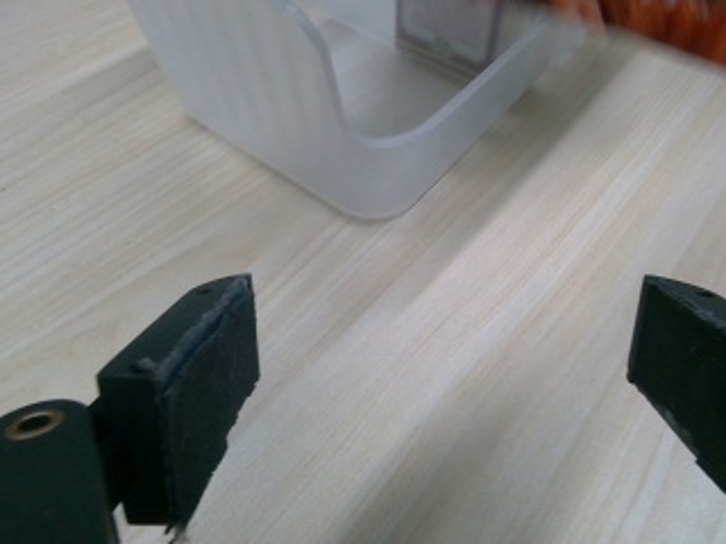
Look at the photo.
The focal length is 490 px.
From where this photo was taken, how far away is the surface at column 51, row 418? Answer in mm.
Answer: 66mm.
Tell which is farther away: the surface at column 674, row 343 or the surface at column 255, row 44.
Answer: The surface at column 255, row 44.
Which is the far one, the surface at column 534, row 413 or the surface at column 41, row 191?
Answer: The surface at column 41, row 191.
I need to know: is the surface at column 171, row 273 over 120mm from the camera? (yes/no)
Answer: Yes.
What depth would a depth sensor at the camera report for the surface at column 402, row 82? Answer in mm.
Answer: 255mm.
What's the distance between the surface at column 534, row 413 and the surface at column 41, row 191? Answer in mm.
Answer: 218mm.
